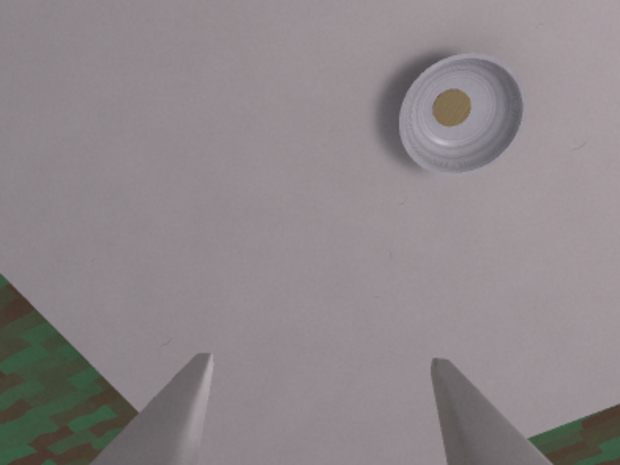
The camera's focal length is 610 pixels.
[INFO] camera range to the bowl at <478, 128>: 41.3 centimeters
[INFO] farther from camera (pixel <470, 353> vs pixel <130, 16>): Pixel <470, 353>
[INFO] distance camera to the coin at <451, 107>: 40.3 centimeters
[INFO] spatial distance the bowl at <478, 128> to the coin at <451, 107>: 2.6 centimeters
